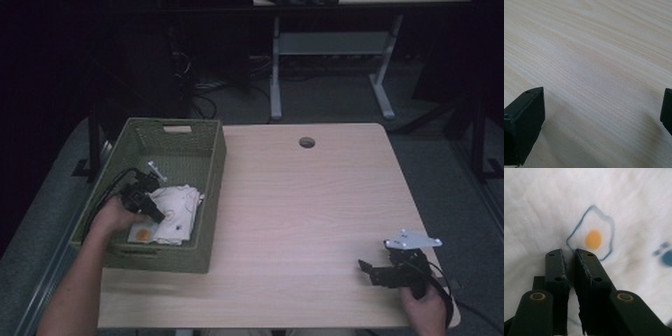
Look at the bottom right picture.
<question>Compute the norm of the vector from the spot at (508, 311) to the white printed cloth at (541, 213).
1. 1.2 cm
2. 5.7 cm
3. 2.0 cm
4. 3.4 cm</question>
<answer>2</answer>
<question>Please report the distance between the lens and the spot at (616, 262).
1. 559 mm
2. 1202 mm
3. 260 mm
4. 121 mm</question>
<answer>4</answer>
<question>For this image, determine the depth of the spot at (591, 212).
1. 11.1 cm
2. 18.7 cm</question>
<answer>1</answer>
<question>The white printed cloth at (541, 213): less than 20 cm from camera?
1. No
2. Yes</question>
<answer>2</answer>
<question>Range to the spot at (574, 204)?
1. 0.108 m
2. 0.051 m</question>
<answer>1</answer>
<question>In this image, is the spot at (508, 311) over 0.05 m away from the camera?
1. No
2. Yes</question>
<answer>2</answer>
